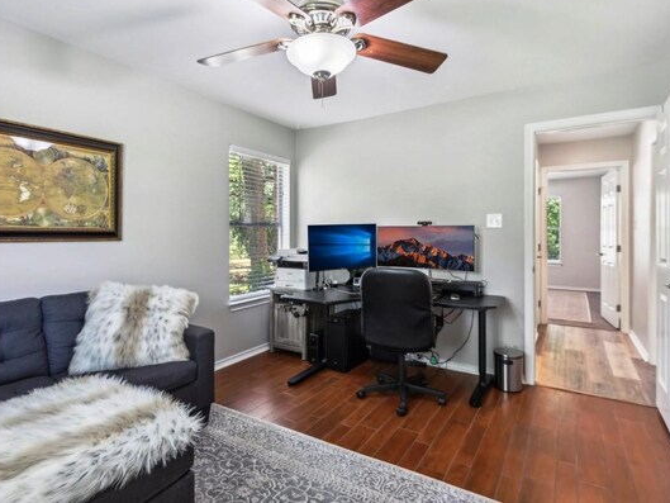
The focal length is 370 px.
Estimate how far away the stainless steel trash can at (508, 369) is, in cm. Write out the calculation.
Edges: (508, 346), (508, 393)
Actual size: about 37.0 cm
Size in the image = 393 - 346 = 47 px
Depth = focal length * actual size / size in the image = 370 * 37.0 / 47 = 291.3 cm
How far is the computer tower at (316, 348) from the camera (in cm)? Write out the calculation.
Edges: (315, 332), (315, 362)
Actual size: about 29.8 cm
Size in the image = 362 - 332 = 30 px
Depth = focal length * actual size / size in the image = 370 * 29.8 / 30 = 367.5 cm
